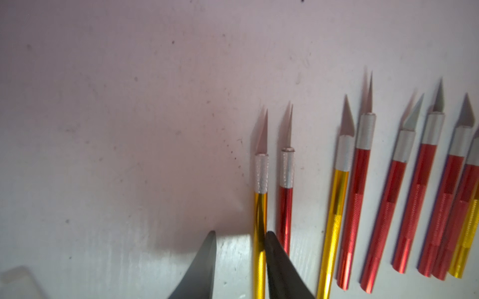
gripper-frame in-plane fingertip move to the endmost yellow knife near (259, 220) (inches)	right 0.4 / up 0.3
